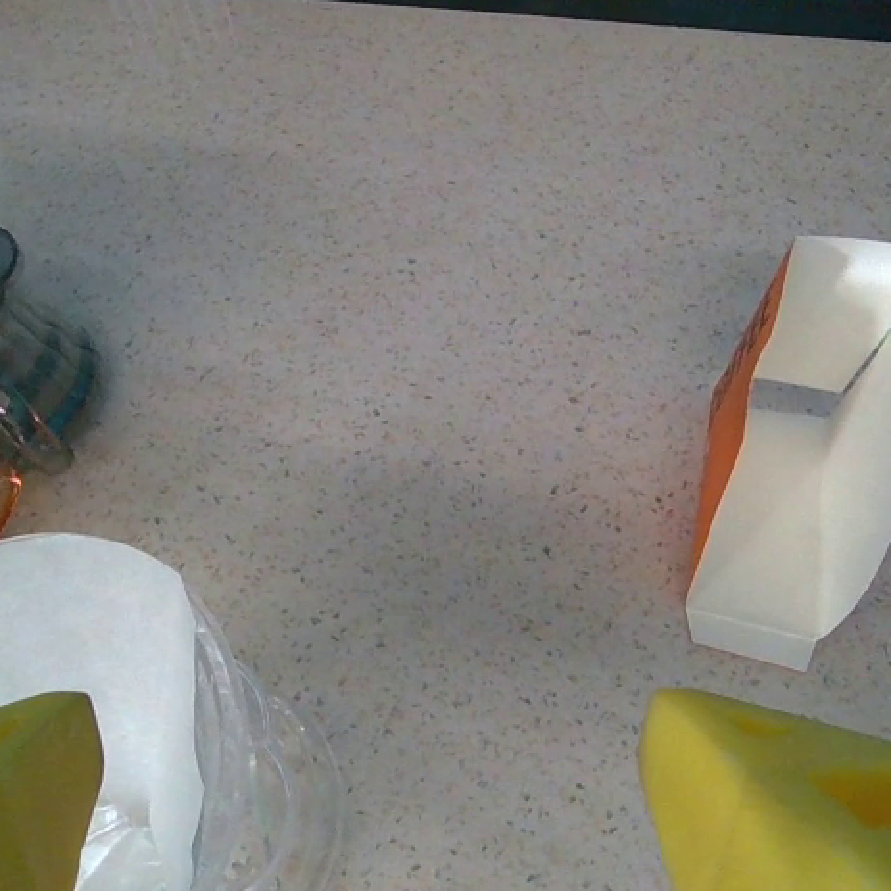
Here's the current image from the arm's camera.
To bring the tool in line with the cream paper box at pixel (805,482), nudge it right.
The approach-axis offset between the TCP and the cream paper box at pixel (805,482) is 9.3 in.
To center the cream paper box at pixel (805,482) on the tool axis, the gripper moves 8.1 in to the right and 3.7 in down.
